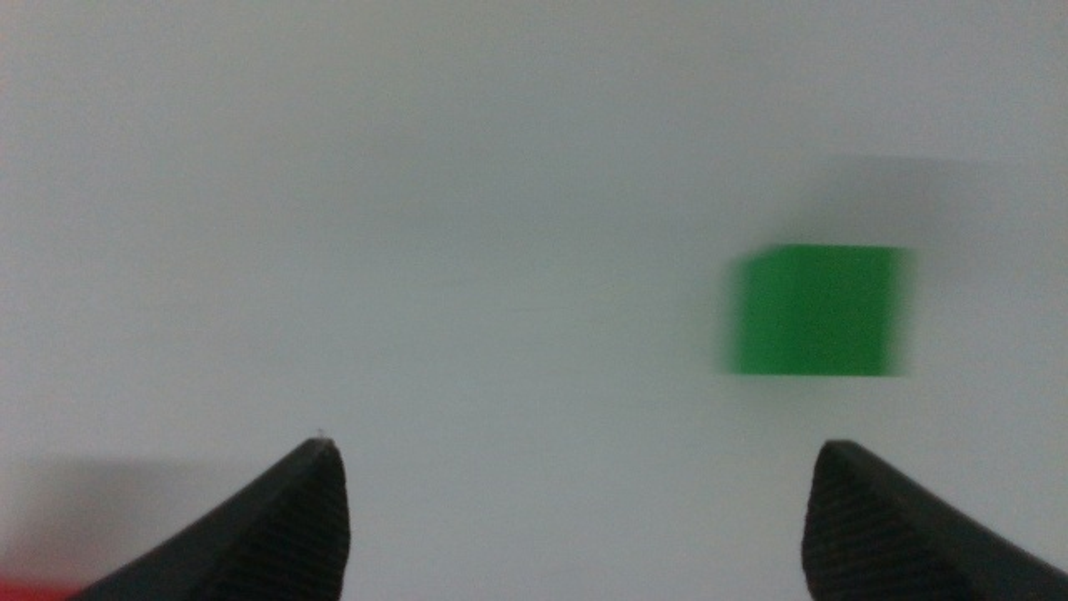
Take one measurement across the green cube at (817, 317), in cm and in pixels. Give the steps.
Physical size ≈ 5.0 cm
Edges: (816, 377), (820, 245)
Size in the image = √((820 - 816)² + (377 - 245)²) = 132 px
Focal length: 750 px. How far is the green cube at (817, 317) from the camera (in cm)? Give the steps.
Depth = focal length · physical size / size in the image = 750 · 5.0 / 132 = 28.4 cm
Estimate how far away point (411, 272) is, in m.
0.323
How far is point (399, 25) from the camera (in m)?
0.328
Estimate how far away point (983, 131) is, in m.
0.348
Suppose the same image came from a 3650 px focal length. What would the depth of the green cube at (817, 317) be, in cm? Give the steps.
Depth = focal length · physical size / size in the image = 3650 · 5.0 / 132 = 138.3 cm
